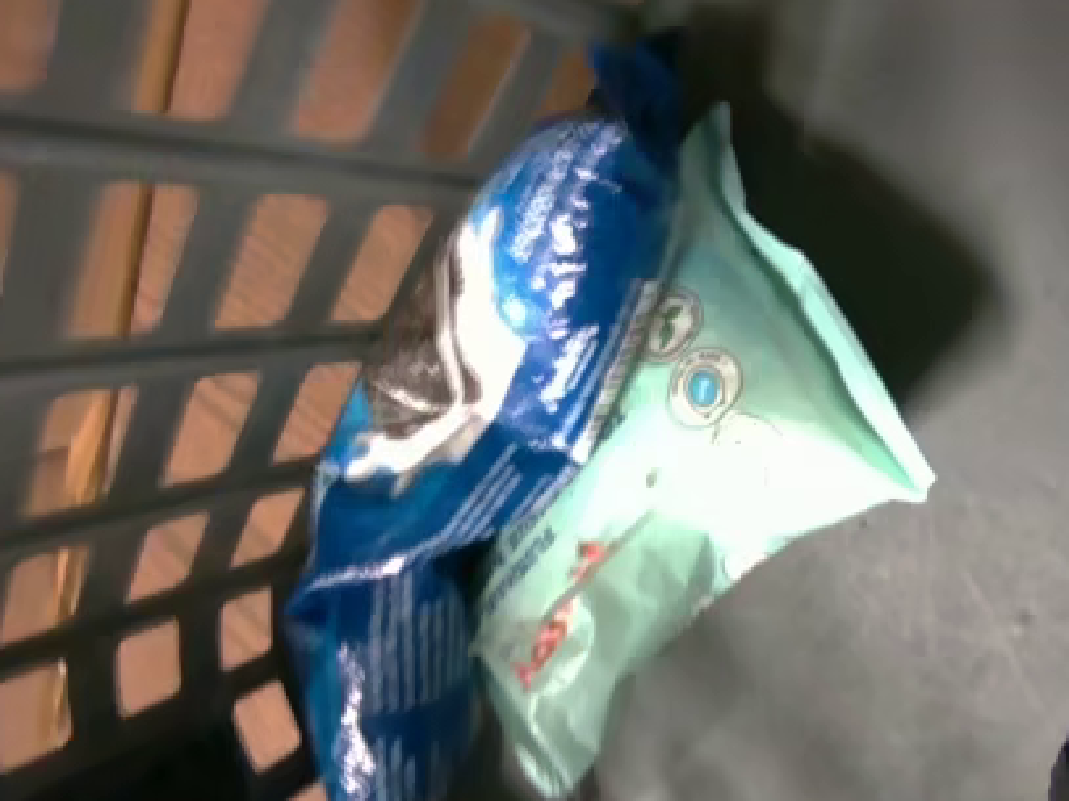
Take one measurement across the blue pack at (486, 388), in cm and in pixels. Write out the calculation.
Physical size ≈ 15.1 cm
Edge pixels: (322, 776), (631, 48)
Size in the image = √((631 − 322)² + (776 − 48)²) = 791 px
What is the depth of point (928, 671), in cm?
17.4
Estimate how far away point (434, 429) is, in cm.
15.3
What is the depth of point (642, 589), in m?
0.163
